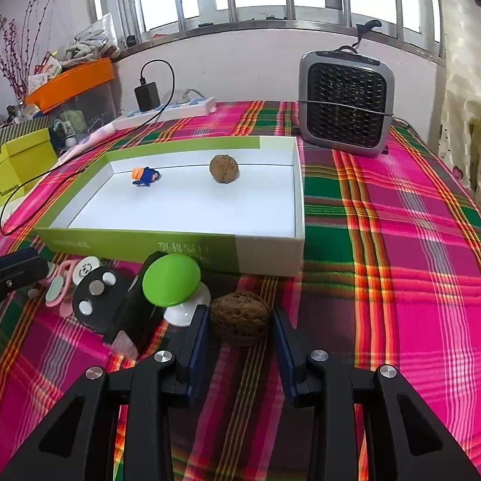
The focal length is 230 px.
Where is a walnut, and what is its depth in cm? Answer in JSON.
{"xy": [241, 319], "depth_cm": 10.7}
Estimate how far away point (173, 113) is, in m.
0.410
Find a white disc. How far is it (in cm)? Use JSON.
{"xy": [87, 270], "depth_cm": 14.5}
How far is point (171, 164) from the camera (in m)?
0.256
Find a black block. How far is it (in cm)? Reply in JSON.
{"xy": [103, 302], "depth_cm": 12.9}
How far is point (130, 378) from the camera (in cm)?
6.9
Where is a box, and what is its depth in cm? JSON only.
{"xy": [179, 245], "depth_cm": 13.9}
